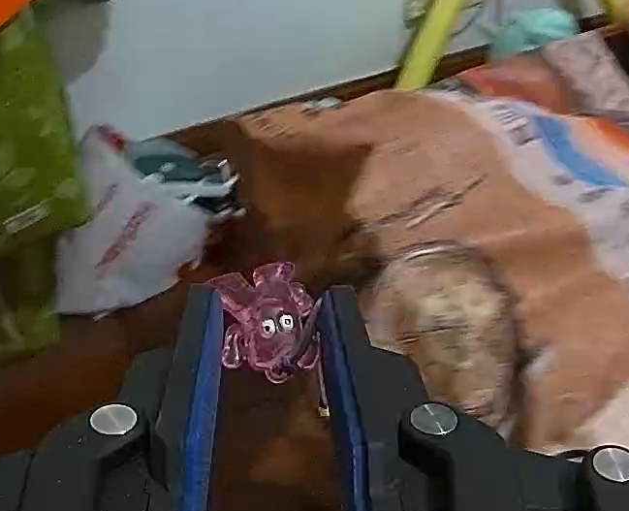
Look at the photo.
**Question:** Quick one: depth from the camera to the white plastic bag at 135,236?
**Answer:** 96.6 cm

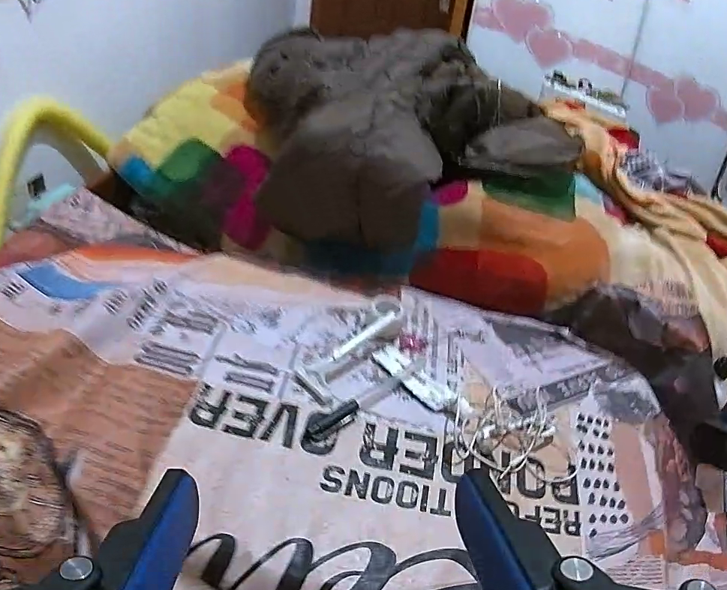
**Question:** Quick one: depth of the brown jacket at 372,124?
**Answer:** 47.1 cm

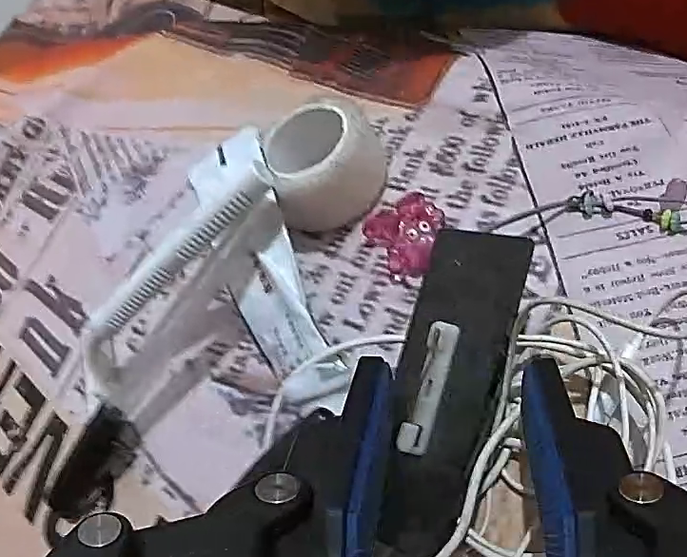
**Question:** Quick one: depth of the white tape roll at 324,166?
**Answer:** 16.5 cm

